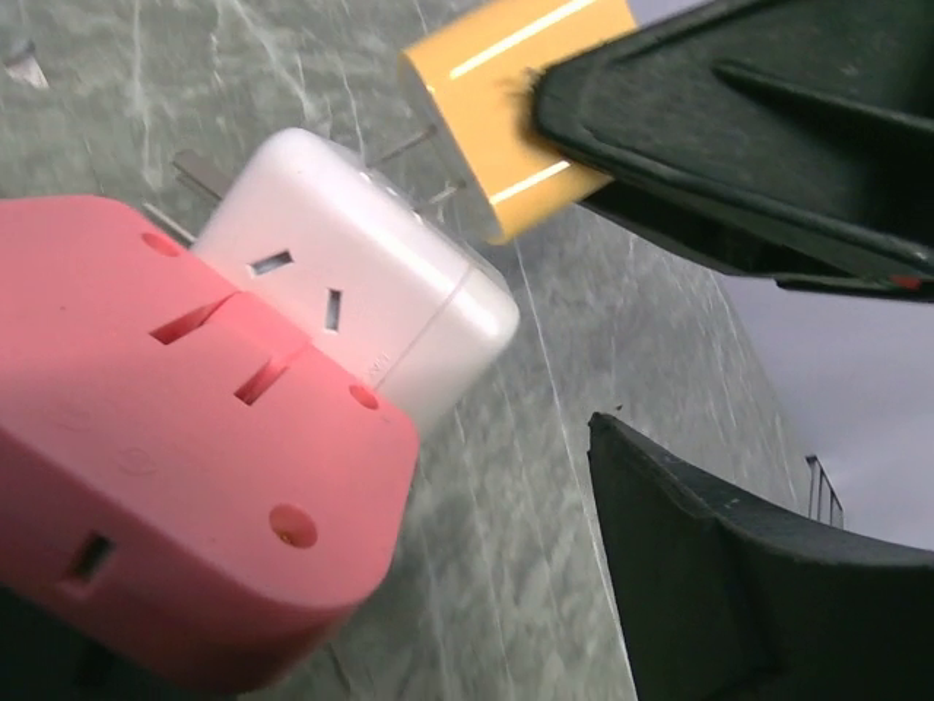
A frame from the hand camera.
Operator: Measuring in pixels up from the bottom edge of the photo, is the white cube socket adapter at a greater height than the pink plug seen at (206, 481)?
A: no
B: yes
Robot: B
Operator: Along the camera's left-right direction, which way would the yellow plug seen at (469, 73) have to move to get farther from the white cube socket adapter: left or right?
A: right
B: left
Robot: A
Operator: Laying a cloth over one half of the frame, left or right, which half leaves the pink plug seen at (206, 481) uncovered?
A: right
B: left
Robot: A
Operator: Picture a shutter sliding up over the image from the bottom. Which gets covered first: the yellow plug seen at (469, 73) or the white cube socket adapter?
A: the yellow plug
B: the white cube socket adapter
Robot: B
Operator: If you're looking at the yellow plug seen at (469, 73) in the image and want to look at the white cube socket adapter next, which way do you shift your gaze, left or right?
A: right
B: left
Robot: B
